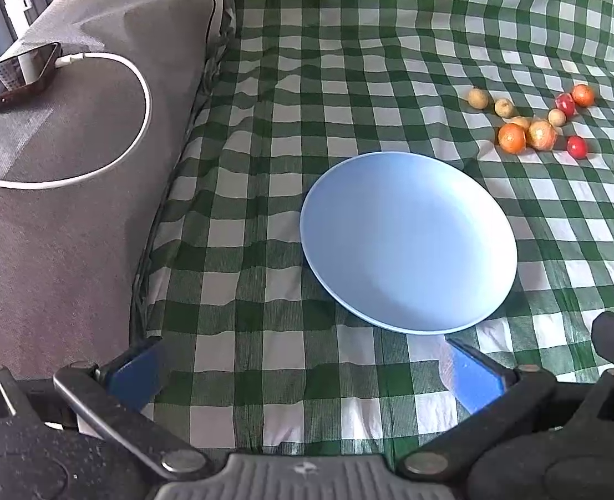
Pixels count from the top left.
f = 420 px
Input: How far is the point at x=14, y=172 away from the point at x=576, y=418, in mm?
Output: Roughly 283 mm in a straight line.
Input: Please determine how far apart the point at x=278, y=0 and the point at x=548, y=41 are. Give it in mm.
Output: ~454 mm
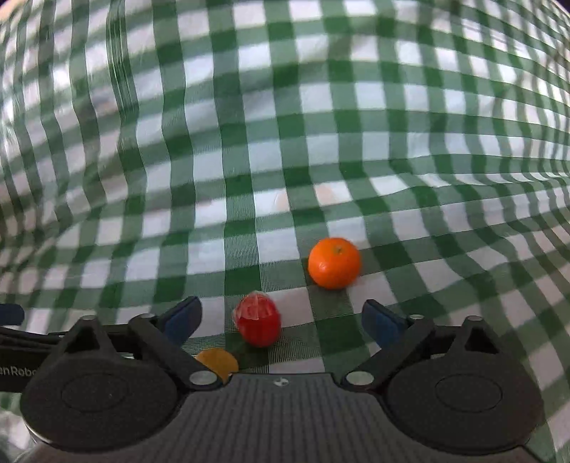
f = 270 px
Input: How far is the point at x=322, y=217 away from the point at x=398, y=389, in mm?
Output: Roughly 187 mm in a straight line.
Input: Please determine how far apart the point at x=212, y=90 and the point at x=124, y=56 are. Give it in mm.
Output: ~117 mm
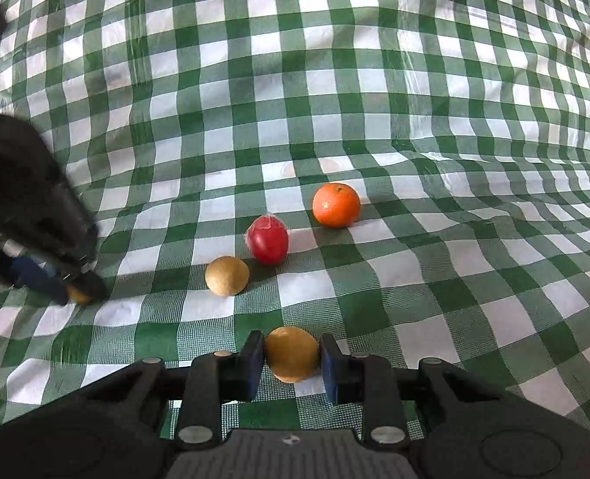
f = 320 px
Input: How far is the point at x=401, y=201 away from the point at x=46, y=87, in mm?
Output: Roughly 434 mm in a straight line.
Input: Please determine how far apart the point at x=395, y=192 and the point at x=109, y=390 are. Give it in mm.
Output: ~271 mm
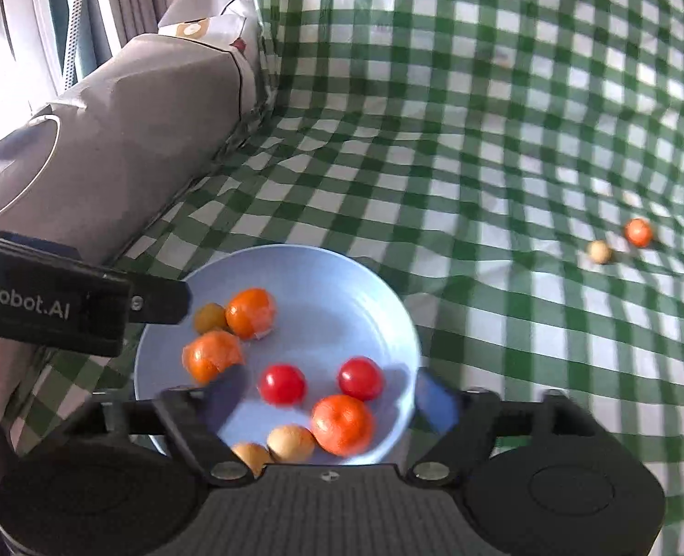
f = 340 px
Input: How far is the point at x=191, y=73 away from the point at x=426, y=155, in mm?
Output: Roughly 301 mm in a straight line.
Input: Please determine how far apart the point at x=76, y=167 and the point at x=263, y=98 are. Give it in mm.
Output: ~289 mm
